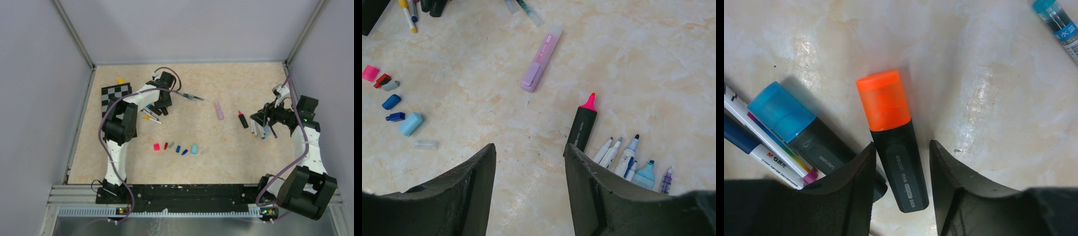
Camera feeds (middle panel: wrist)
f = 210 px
For this frame, decide whether the end effector is aligned with the uncapped pink-tipped highlighter near x=583, y=125 to within 2 in. Write 1 for yes and 0 for no.
Answer: 0
Approach-axis distance from fingertips to the uncapped pink-tipped highlighter near x=583, y=125, please.
Answer: ~3.9 in
